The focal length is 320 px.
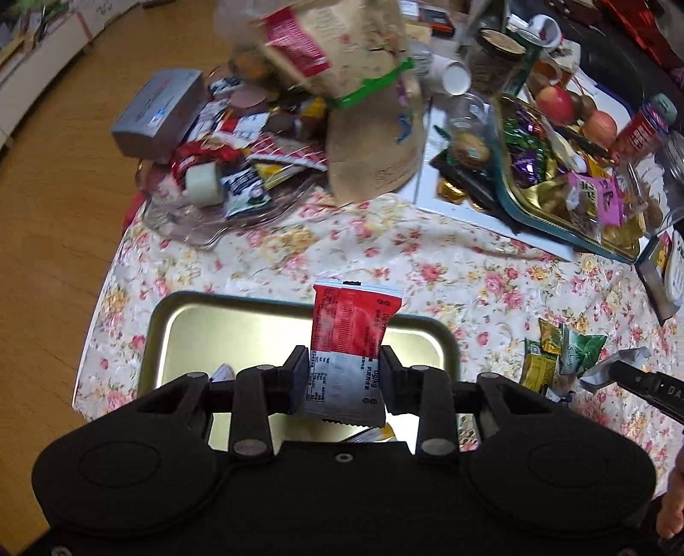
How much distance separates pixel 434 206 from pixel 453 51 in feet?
1.17

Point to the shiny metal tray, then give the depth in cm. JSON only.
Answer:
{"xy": [154, 338], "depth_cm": 28.2}

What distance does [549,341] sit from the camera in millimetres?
304

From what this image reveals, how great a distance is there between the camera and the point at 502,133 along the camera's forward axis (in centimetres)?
32.7

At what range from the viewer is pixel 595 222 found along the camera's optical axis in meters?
0.29

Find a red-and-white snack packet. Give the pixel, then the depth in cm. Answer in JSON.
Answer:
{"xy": [351, 351], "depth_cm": 14.5}

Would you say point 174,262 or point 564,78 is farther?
point 564,78

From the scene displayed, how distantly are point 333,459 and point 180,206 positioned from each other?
35.6 centimetres

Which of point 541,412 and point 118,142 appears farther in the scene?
point 118,142

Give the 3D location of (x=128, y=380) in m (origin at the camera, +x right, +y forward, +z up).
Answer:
(-0.237, 0.277, -0.112)

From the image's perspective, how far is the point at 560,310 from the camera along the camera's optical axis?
0.34 m

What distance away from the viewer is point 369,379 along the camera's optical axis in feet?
0.46

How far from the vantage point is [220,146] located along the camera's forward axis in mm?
319

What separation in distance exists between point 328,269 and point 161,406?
268 mm

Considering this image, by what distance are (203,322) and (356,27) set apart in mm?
335

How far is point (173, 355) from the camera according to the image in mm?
292

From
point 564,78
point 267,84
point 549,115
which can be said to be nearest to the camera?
point 267,84

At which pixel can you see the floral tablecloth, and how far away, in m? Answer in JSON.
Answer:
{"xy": [428, 265], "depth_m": 0.345}

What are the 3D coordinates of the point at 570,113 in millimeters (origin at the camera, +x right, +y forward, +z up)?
(394, 399, 290)

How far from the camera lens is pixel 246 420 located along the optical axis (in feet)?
0.23
